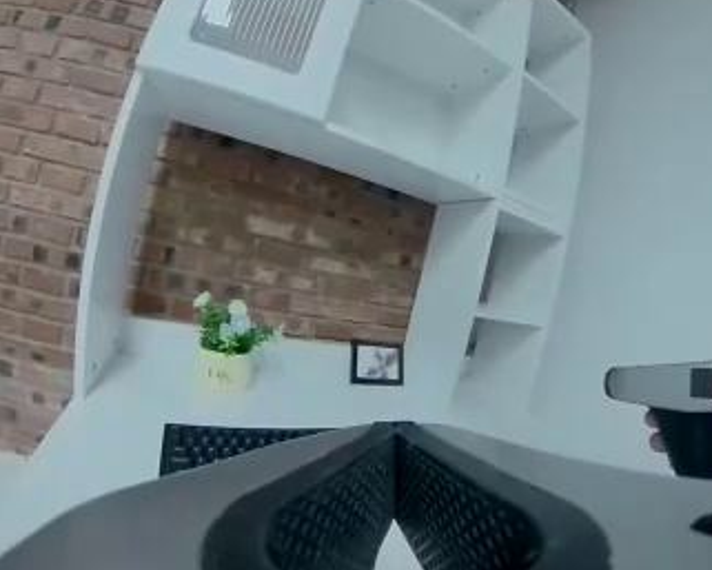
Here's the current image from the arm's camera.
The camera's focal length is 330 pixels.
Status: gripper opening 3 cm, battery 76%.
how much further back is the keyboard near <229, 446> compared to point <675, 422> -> 9.8 inches
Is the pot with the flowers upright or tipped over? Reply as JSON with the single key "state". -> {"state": "upright"}
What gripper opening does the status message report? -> The gripper opening is reported as 3 cm.
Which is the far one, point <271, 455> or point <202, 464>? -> point <202, 464>
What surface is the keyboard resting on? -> A white desk
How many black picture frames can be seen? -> There is one black picture frame.
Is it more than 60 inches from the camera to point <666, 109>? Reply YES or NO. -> NO
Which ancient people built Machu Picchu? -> Machu Picchu was built by the Inca.
